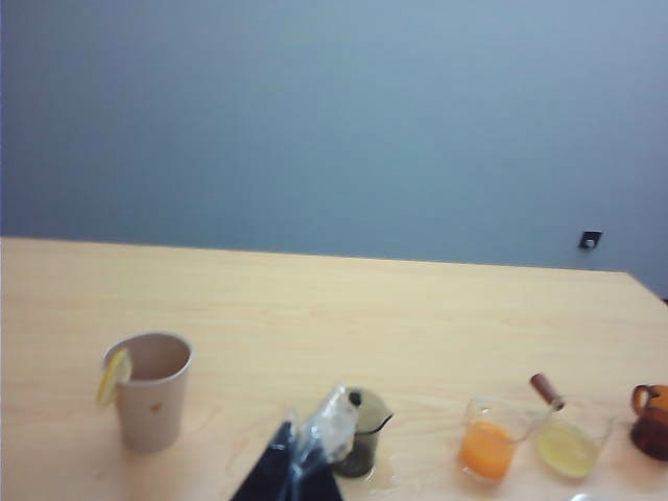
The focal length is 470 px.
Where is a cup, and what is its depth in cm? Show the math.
Location: (149, 401)
Edge pixels: (147, 333), (147, 451)
Span in the image = 451 - 333 = 118 px
Physical span ≈ 11.0 cm
Depth = focal length × physical span / span in the image = 470 × 11.0 / 118 = 43.8 cm
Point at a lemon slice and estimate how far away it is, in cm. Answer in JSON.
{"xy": [119, 370], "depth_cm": 40.3}
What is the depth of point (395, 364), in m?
0.615
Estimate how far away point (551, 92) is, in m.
1.763
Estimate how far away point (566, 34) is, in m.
1.652
